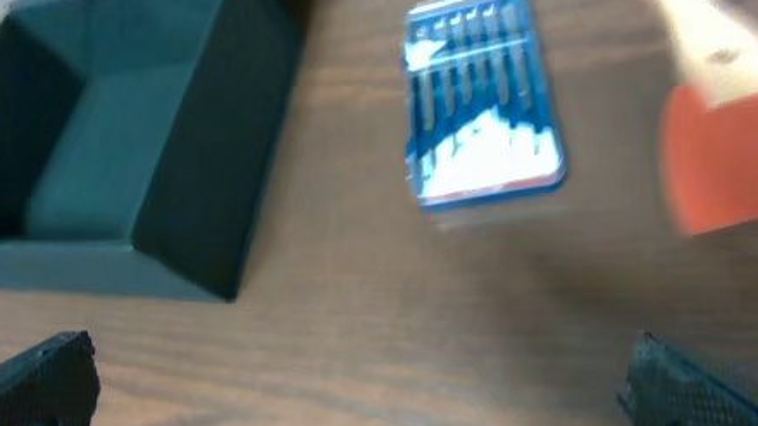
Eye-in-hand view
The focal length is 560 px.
Q: how far are the fingertips from the cream handle?
Approximately 24.7cm.
